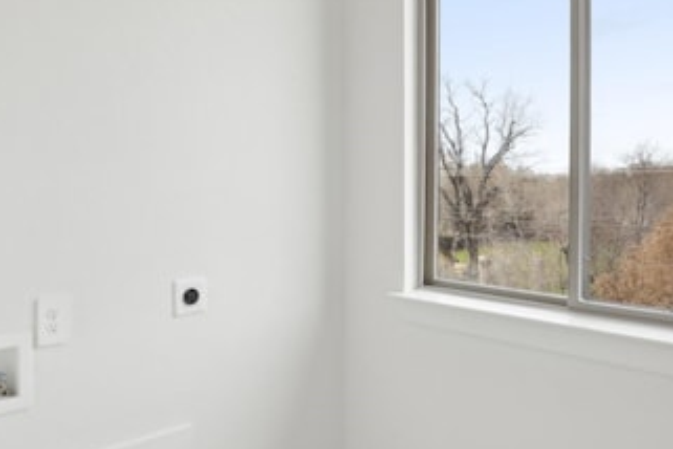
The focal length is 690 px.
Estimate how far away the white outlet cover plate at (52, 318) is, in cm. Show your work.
Edges: (52, 294), (52, 347)
Physical span: about 13.3 cm
Apparent span = 347 - 294 = 53 px
Distance = focal length * physical span / apparent span = 690 * 13.3 / 53 = 173.2 cm
